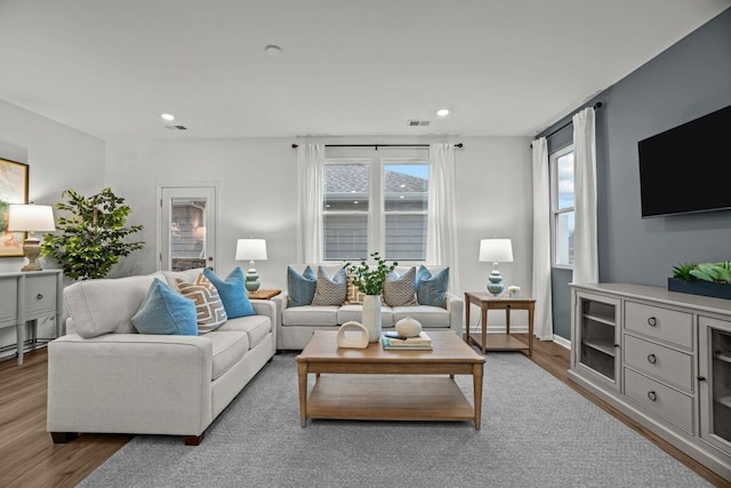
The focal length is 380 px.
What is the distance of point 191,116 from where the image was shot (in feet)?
14.1

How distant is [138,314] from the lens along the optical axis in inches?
91.4

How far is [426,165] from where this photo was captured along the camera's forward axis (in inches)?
201

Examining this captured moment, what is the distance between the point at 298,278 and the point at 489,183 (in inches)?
110

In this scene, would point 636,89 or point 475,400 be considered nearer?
point 475,400

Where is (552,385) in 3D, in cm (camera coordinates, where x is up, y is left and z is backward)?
(-113, -149, -304)

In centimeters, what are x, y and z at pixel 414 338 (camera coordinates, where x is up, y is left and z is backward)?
(-63, -32, -252)

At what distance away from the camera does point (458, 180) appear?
5070 millimetres

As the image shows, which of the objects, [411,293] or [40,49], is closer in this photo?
[40,49]

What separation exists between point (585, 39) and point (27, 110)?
5.39m

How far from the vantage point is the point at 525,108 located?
4074mm

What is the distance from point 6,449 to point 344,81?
339 centimetres

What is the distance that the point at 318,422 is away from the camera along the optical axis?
2354mm

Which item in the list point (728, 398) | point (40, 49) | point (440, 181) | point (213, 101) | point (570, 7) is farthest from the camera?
point (440, 181)

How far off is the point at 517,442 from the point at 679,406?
2.97 ft

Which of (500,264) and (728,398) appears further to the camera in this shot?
(500,264)

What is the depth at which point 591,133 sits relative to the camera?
12.1 feet

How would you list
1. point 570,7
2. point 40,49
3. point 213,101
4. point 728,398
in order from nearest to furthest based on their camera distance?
1. point 728,398
2. point 570,7
3. point 40,49
4. point 213,101

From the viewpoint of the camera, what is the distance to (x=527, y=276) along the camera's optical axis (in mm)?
5027

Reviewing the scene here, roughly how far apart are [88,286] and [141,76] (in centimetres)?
205

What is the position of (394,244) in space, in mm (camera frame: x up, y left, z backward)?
(0, -390, -5102)

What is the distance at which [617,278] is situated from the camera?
339 centimetres

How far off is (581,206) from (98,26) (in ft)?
13.9
